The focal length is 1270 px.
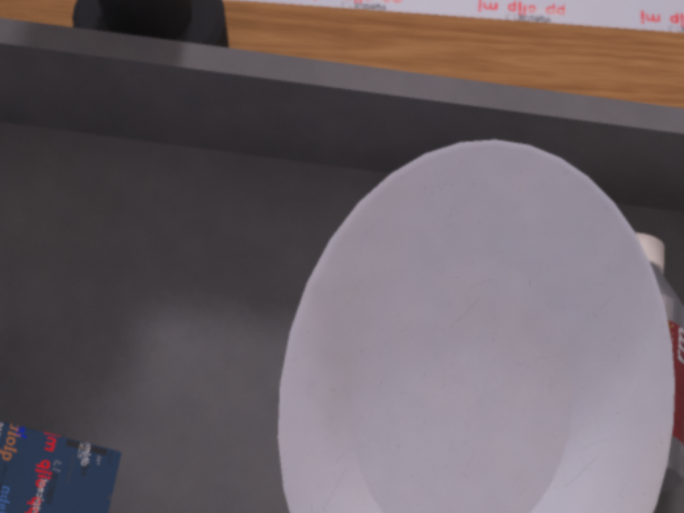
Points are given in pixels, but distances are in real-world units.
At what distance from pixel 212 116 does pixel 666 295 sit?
0.234 metres

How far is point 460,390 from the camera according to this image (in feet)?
1.599

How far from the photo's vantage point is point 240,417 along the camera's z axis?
59.2 centimetres

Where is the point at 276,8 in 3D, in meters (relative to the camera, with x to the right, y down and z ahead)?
(-0.035, -0.135, 0.698)

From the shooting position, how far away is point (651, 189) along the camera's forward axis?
626mm

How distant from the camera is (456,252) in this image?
48.6 cm

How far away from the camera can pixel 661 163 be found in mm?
603

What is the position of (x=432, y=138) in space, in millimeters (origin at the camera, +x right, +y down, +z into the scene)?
(44, -57, 614)

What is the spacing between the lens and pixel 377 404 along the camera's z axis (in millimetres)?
464

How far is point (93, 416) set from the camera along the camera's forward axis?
59.2cm

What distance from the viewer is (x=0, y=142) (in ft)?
2.152

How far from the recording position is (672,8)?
4.924 feet

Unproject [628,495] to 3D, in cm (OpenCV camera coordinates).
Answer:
(12.0, 10.0, 52.3)
